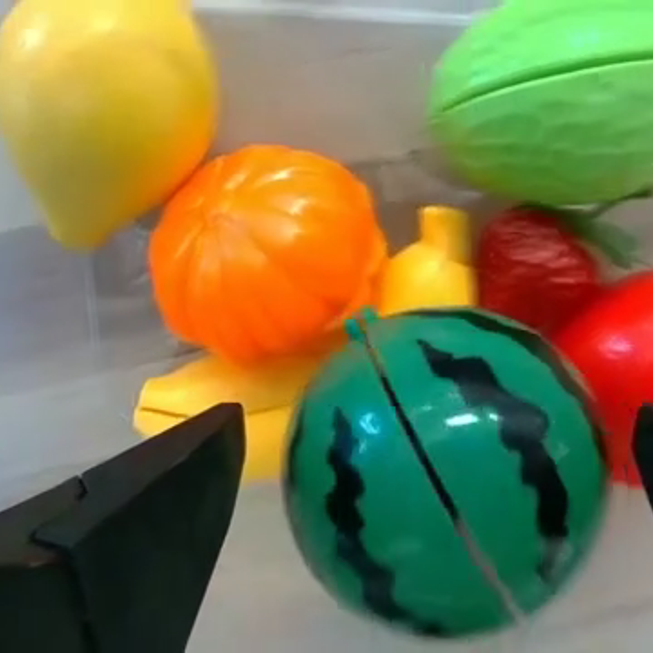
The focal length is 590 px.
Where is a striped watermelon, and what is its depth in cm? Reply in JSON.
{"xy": [439, 461], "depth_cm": 9.4}
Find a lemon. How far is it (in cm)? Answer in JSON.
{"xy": [106, 100], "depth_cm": 11.4}
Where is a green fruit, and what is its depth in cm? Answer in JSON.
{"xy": [586, 91], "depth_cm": 11.4}
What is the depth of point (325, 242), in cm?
12.7
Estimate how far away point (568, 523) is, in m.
0.099
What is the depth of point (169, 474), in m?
0.077
